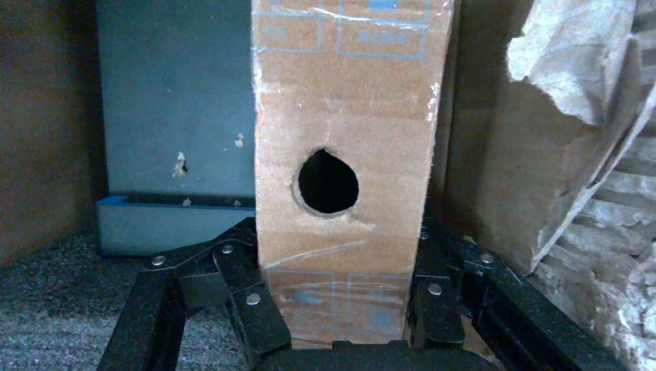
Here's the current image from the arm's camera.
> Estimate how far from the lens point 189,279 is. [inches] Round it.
4 in
